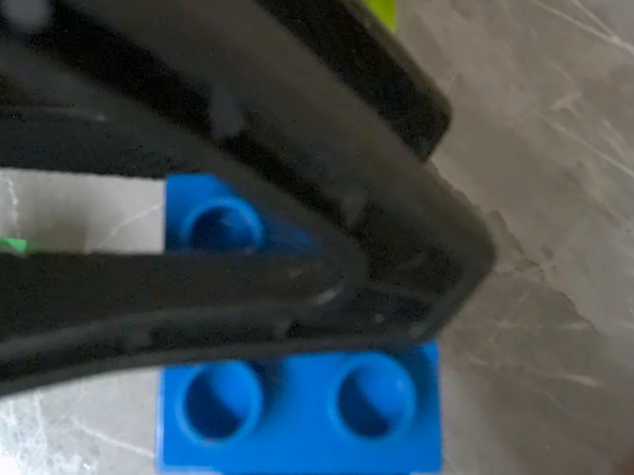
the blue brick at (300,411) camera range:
0.076 m
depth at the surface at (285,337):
0.067 m
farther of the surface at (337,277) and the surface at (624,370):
the surface at (624,370)
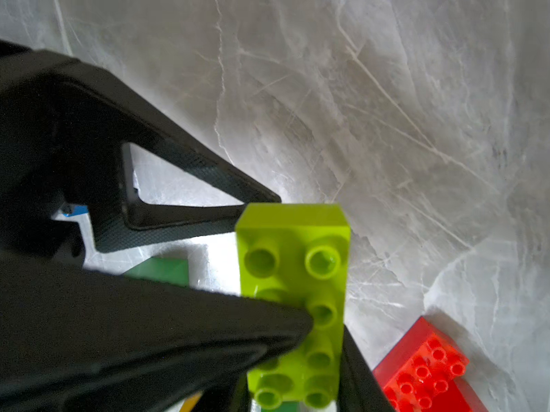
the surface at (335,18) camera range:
0.146 m
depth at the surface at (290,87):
0.157 m
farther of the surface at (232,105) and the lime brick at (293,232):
the surface at (232,105)
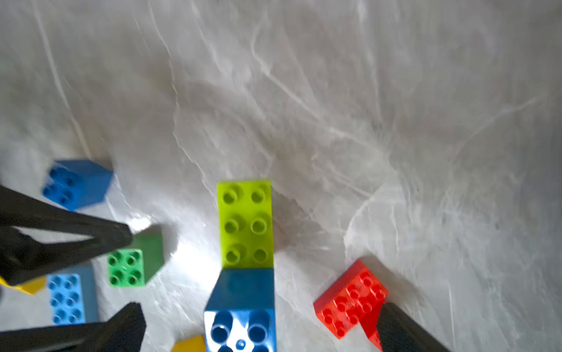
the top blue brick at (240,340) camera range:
0.105 m
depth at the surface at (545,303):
0.258 m
